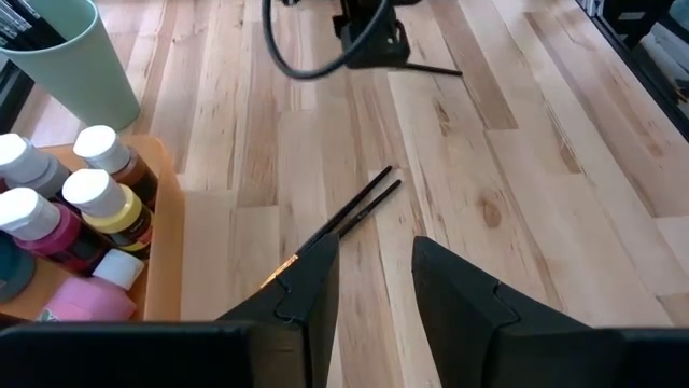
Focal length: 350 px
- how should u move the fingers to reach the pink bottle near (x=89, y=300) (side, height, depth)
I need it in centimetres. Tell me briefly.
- 18.1 cm to the left, 8.7 cm down and 9.5 cm forward.
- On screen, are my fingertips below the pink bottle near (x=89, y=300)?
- No.
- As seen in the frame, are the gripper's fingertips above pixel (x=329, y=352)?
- Yes.
